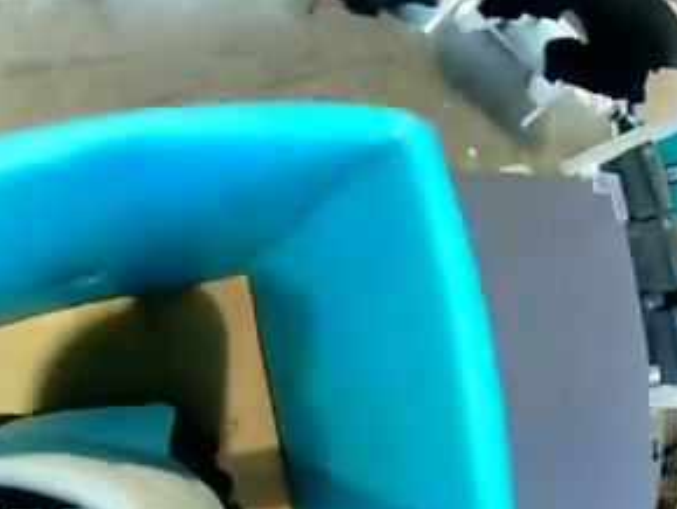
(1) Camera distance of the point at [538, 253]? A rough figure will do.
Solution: Somewhere near 32 centimeters.
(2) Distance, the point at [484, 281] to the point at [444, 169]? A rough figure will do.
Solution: About 20 centimeters, straight-line.
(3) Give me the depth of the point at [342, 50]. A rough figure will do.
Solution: Roughly 129 centimeters.
